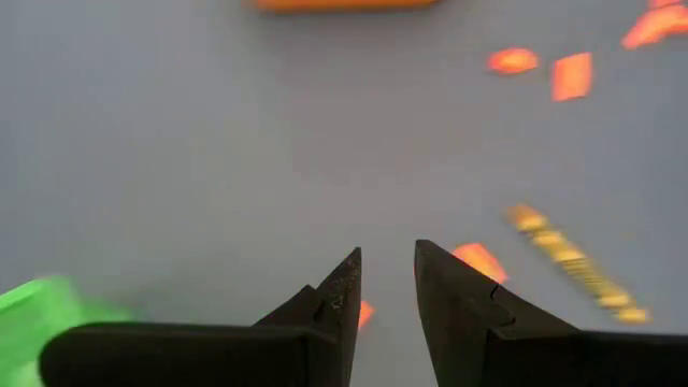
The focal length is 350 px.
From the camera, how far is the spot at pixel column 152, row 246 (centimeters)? ~18.1 cm
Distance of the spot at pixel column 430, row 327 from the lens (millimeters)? ~87 mm
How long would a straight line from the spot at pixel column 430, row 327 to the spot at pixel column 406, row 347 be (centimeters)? ~10.5 cm
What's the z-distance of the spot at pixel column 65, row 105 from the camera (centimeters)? ~19.1 cm
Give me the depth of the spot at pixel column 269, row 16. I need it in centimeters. ~21.2 cm
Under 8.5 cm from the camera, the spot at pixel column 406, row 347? Nope
